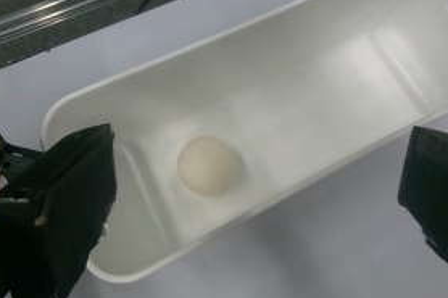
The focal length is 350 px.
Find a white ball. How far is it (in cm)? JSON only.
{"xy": [208, 160], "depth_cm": 24.0}
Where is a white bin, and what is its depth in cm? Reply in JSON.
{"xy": [318, 81], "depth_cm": 28.5}
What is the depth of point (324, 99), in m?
0.28
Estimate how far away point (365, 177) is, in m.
0.26
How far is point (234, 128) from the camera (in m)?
0.27
